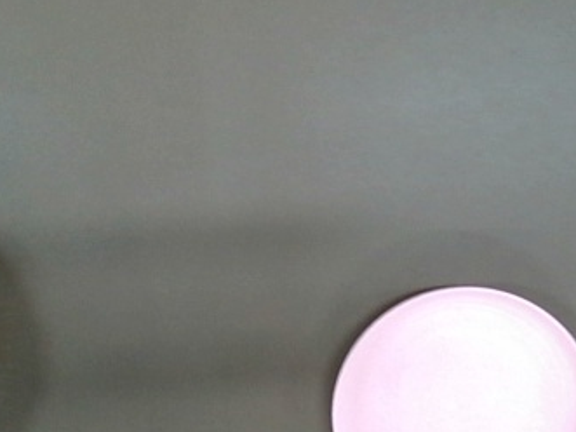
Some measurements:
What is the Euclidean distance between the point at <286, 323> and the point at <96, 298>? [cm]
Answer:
14.7 cm
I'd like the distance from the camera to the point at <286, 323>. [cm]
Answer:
51.5 cm
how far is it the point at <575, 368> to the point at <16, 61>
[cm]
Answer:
46.9 cm
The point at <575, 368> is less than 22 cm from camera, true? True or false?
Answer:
false
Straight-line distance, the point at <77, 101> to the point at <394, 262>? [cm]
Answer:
26.2 cm
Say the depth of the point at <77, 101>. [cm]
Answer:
52.1 cm
